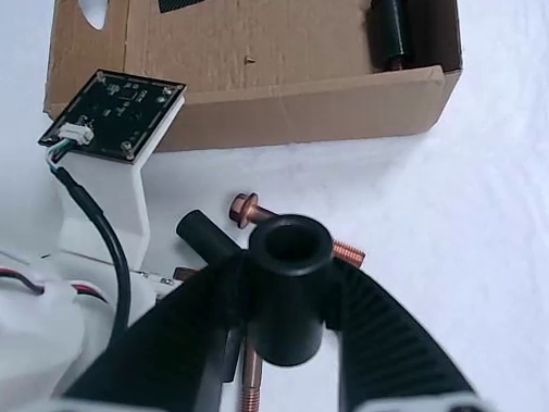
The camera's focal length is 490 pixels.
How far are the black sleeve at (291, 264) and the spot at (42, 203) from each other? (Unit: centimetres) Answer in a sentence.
The distance of the black sleeve at (291, 264) from the spot at (42, 203) is about 24 centimeters.
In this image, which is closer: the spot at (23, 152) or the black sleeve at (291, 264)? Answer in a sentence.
Out of the spot at (23, 152) and the black sleeve at (291, 264), closest to the camera is the black sleeve at (291, 264).
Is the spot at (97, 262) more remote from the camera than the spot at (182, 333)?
Yes
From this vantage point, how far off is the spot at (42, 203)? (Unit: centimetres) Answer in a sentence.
The distance between the lens and the spot at (42, 203) is 31 centimeters.
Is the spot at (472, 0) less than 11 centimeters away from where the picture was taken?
No
